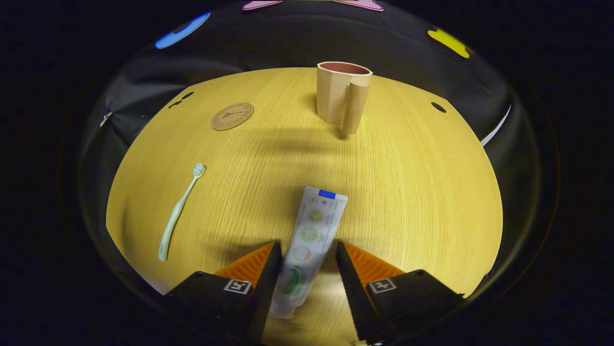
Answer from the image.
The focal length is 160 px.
Prompt: From where the camera stands, is the spot at (189,142) or the spot at (387,166) closer?
a) the spot at (387,166) b) the spot at (189,142)
Response: a) the spot at (387,166)

Prompt: Along the viewing direction, how far away is the spot at (383,132)?
a) 23.1 cm b) 5.3 cm c) 2.5 cm d) 11.1 cm
Response: a) 23.1 cm

Prompt: Work out how far the spot at (294,257) is from the spot at (383,132).
a) 49.3 cm b) 99.2 cm c) 24.5 cm
Response: c) 24.5 cm

Prompt: Find the depth of the spot at (412,175).
a) 39.9 cm b) 18.8 cm c) 85.0 cm
Response: b) 18.8 cm

Prompt: depth of the spot at (294,257)
a) 20.1 cm b) 12.5 cm c) 7.7 cm d) 32.3 cm
Response: b) 12.5 cm

Prompt: What's the z-distance of the spot at (382,185) from the camera?
a) 98.6 cm b) 18.1 cm c) 56.0 cm d) 31.8 cm
Response: b) 18.1 cm

Prompt: How far is the spot at (290,179) from where the picture was taken?
a) 18.8 cm b) 77.4 cm c) 9.3 cm d) 38.1 cm
Response: a) 18.8 cm

